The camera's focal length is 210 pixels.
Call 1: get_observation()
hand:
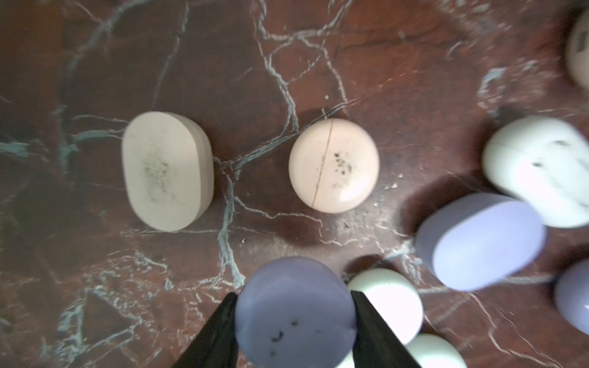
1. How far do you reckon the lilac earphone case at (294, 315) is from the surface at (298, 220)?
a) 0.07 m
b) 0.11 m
a)
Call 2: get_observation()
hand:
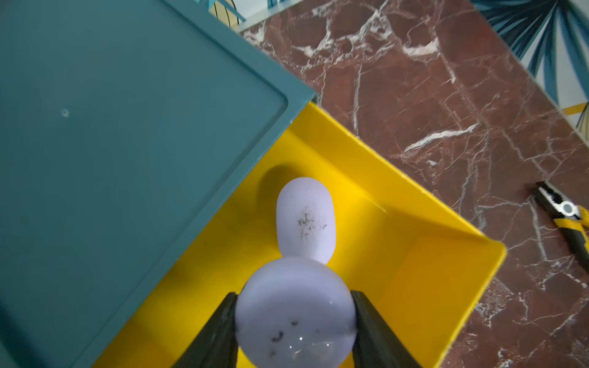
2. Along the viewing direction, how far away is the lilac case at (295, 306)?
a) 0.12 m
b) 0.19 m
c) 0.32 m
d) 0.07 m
d)
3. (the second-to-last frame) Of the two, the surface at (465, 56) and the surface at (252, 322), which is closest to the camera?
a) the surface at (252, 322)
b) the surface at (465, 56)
a)
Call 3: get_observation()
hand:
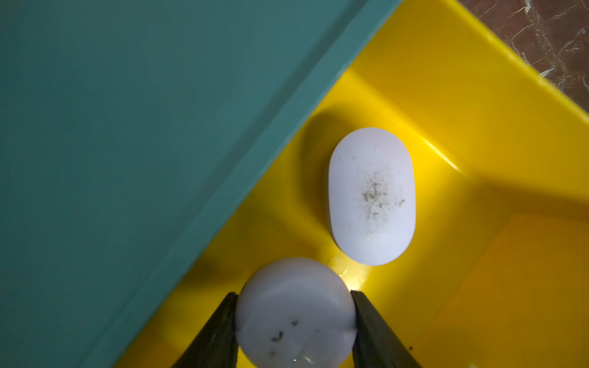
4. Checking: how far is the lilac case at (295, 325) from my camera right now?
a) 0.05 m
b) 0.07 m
b)
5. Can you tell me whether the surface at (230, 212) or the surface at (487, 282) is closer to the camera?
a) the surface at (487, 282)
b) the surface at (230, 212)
b)
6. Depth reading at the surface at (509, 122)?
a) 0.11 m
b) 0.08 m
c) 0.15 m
b)
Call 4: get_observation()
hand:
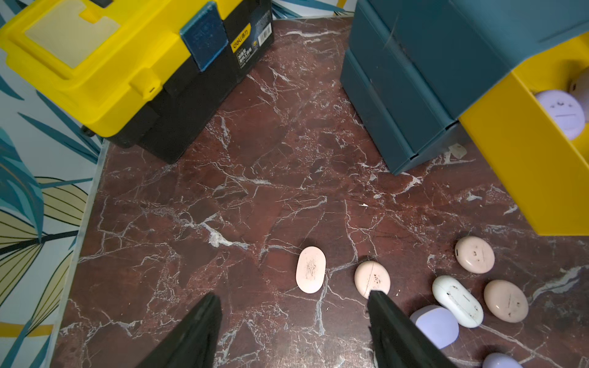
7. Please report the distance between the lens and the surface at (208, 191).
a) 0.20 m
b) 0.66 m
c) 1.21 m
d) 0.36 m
d)
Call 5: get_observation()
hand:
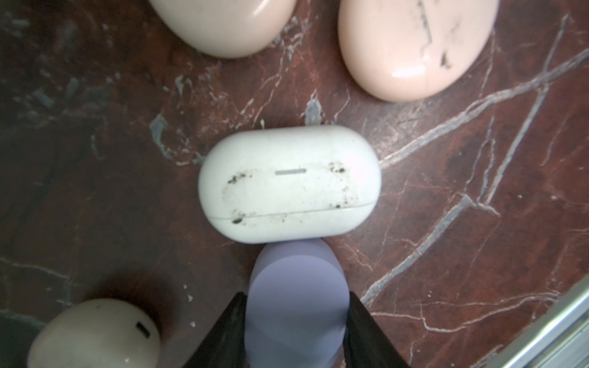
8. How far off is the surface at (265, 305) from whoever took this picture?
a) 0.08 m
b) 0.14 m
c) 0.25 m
a)
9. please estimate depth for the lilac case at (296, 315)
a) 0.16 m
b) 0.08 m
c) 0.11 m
b)
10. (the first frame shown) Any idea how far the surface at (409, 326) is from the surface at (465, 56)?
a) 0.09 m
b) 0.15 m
b)
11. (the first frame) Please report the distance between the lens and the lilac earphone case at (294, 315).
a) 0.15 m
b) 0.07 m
b)
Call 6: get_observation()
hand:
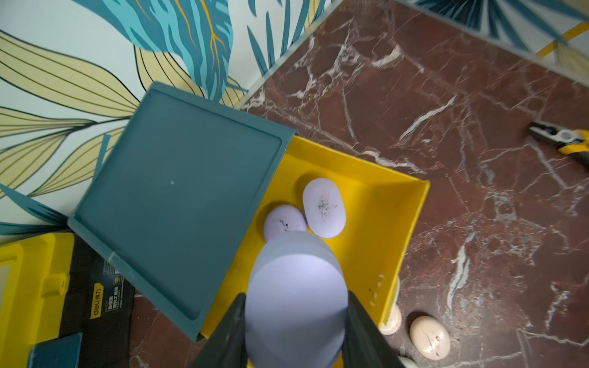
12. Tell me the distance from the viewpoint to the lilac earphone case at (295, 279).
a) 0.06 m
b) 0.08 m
b)
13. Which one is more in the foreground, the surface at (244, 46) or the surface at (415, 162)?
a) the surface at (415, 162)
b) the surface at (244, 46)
a)
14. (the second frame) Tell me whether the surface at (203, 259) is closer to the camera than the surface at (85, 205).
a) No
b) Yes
a)
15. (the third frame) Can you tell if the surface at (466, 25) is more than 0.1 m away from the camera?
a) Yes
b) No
b)
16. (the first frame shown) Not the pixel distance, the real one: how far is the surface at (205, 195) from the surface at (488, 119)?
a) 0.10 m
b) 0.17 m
b)
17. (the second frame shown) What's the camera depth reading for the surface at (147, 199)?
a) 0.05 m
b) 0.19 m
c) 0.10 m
c)
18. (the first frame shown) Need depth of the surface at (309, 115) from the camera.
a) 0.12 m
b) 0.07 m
a)
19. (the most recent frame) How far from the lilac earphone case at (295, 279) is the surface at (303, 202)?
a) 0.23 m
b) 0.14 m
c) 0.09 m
b)
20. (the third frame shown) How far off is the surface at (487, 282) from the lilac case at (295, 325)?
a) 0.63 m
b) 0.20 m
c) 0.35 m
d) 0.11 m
d)
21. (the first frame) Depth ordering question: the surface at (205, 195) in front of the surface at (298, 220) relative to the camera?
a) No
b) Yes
b)
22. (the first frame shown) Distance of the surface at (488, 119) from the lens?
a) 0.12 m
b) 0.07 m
a)
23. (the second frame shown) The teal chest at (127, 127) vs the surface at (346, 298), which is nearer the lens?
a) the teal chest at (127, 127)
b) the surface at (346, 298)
b)
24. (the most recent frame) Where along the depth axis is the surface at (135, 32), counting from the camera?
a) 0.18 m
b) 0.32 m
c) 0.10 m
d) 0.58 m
b)
